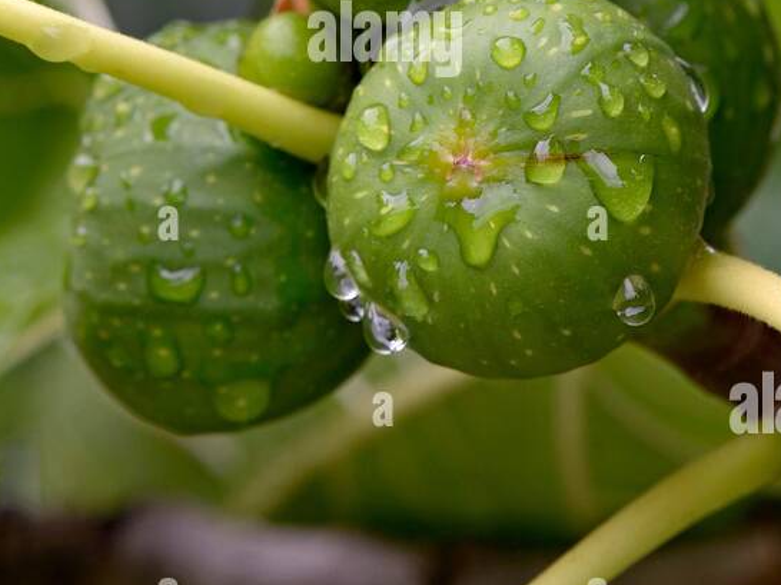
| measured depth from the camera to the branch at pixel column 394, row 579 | 16.5in |
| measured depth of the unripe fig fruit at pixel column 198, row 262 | 12.4in |
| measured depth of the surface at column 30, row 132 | 18.5in |
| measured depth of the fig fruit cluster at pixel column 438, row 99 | 11.3in |
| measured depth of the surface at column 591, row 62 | 11.3in |
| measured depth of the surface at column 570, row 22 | 11.3in |
